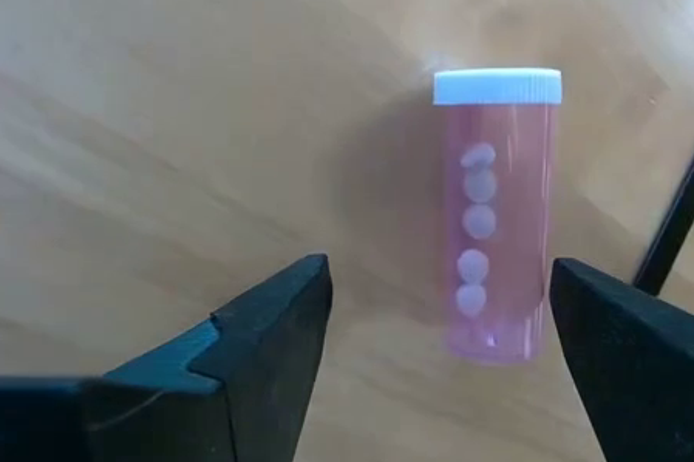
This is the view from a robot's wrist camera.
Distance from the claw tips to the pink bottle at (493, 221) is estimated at 16 mm.
